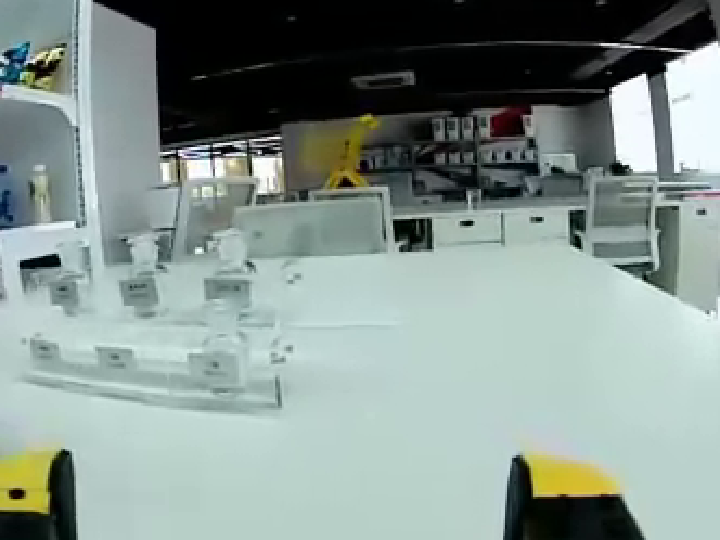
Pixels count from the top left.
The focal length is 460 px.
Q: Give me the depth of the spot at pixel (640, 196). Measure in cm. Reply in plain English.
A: The spot at pixel (640, 196) appears at a camera distance of 221.2 cm.
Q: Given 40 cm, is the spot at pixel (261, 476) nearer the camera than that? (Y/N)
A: Y
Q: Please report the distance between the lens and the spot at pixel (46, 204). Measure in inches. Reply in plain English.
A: The camera sees the spot at pixel (46, 204) at a depth of 43.1 in.
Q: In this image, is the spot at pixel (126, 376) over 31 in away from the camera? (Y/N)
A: N
